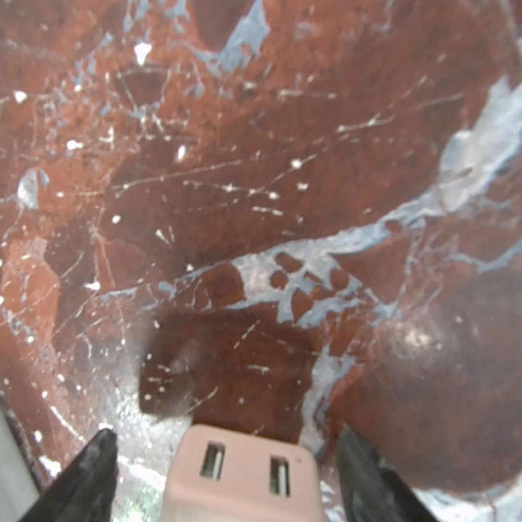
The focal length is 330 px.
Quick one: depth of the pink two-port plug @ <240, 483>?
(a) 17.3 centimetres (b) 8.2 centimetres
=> (b) 8.2 centimetres
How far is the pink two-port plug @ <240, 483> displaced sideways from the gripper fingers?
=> right by 0.5 centimetres
